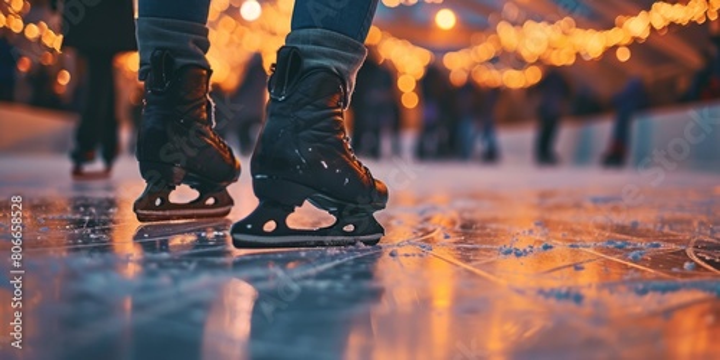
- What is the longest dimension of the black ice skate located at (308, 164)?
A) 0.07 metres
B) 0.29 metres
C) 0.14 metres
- B
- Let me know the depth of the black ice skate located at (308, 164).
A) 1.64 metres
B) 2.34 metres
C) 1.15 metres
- A
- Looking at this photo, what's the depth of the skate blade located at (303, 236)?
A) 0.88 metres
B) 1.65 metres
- B
